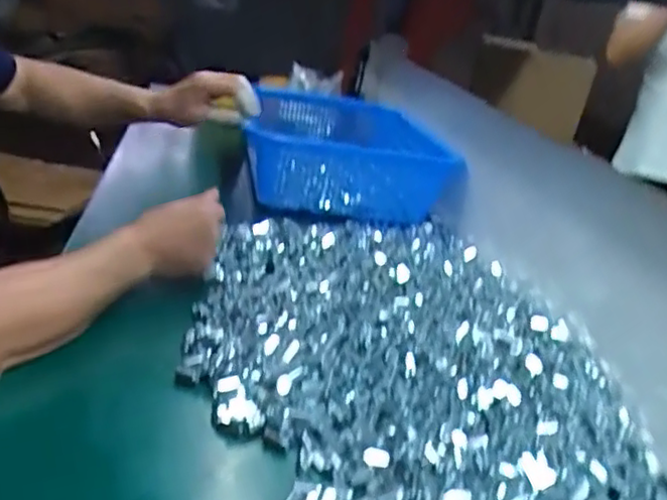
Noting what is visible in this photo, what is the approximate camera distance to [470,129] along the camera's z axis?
1237 millimetres

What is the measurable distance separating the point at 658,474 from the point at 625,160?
132.5 cm

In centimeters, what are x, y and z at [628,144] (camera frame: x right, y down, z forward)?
(78.4, -28.0, 178.6)

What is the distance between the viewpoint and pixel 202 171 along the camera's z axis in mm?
1406

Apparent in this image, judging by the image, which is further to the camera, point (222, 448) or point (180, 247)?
point (180, 247)

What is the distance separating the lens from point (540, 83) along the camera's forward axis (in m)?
1.16

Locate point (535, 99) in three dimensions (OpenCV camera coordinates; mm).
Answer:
(349, -261, 1162)

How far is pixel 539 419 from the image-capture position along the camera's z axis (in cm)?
60.3

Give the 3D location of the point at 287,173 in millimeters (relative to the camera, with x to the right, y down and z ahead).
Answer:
(-75, -124, 1094)

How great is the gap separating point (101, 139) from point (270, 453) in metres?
1.60

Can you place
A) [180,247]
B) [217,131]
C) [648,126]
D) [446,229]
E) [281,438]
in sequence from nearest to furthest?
[281,438] → [180,247] → [446,229] → [217,131] → [648,126]

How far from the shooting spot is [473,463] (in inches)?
21.53

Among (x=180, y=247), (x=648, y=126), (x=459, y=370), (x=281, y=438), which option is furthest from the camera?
(x=648, y=126)

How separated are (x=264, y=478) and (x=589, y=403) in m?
0.32

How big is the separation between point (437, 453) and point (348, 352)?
0.14 metres

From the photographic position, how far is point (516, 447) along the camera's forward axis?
0.57 meters

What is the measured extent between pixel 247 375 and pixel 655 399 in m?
0.40

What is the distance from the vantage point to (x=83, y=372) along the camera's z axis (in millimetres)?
609

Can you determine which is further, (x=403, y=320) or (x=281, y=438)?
(x=403, y=320)

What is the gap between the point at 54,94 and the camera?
1016 mm

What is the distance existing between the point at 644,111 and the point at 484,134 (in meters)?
0.77

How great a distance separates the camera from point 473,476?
0.53m

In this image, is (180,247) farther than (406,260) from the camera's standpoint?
No
